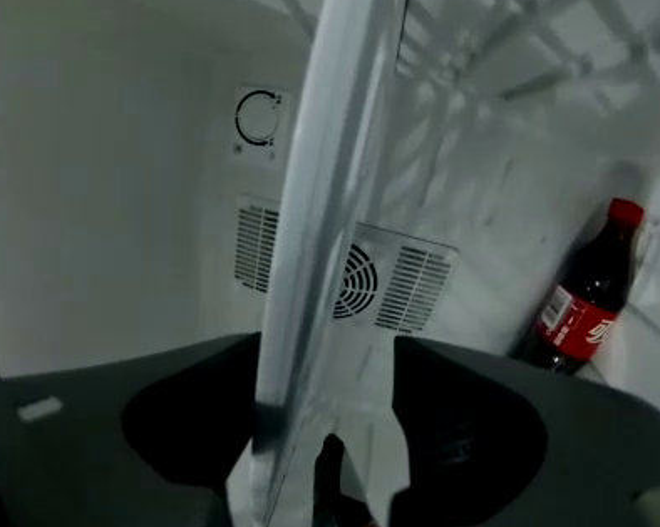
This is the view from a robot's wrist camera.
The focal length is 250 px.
1. What's the range from the camera to the fan vent at (362,278) in centimeters?
20 cm
2. What's the distance between the spot at pixel (510,265) and the fan vent at (362,278) in centimeters?
12 cm
3. Is the spot at pixel (550,318) less than 30 cm from the camera? Yes or no?
Yes
4. What's the straight distance from the spot at pixel (550,318) over to the spot at pixel (208,312) in centimeters?
31 cm
5. How far off is the spot at pixel (208,312) from whoever took this picture in centimeters?
26 cm
6. Range to the spot at pixel (188,213) in centimeters?
19 cm
7. What distance is the spot at pixel (510,265) from the camera at in centimeters?
18 cm
8. Is the spot at pixel (401,168) nearer to the camera than the spot at pixel (377,348), or the other way round?
The spot at pixel (401,168)
